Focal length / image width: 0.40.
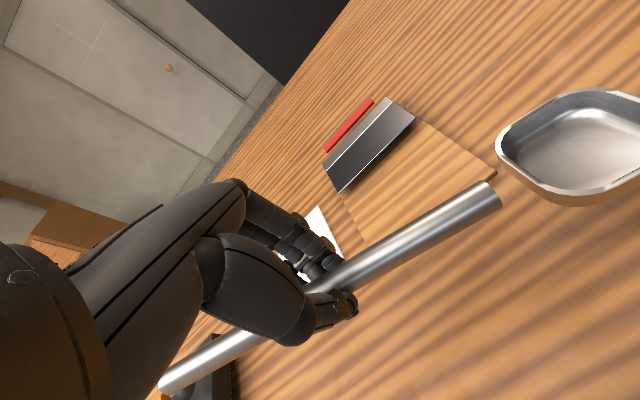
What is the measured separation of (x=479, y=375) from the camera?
189mm

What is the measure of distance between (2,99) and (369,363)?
4420 millimetres

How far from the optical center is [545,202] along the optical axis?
0.206m

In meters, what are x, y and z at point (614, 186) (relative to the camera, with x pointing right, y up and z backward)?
(0.107, 0.005, -0.098)

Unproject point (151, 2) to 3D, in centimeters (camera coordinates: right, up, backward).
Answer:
(-172.9, 202.6, -277.0)

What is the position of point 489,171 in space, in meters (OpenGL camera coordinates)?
(0.149, 0.025, -0.238)

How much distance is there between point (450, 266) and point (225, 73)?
3.723 meters

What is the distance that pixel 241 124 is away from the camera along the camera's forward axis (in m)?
3.659

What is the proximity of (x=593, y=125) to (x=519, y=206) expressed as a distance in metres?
0.104

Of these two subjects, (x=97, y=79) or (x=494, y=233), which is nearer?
(x=494, y=233)

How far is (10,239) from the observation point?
9.447 feet

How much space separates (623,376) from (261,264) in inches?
8.17

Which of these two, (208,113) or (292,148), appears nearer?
(292,148)

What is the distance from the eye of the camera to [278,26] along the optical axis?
2.370m

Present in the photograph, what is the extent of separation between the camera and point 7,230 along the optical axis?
2.923 m

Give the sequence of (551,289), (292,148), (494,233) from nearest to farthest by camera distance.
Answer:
(551,289), (494,233), (292,148)

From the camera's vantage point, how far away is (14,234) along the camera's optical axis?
294.0cm

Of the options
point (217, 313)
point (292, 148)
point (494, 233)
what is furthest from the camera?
point (292, 148)

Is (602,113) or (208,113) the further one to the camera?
(208,113)

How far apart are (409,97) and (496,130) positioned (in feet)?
0.457

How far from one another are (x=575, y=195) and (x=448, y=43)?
336 millimetres

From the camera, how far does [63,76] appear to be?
9.251 ft

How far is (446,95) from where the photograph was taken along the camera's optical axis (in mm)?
322
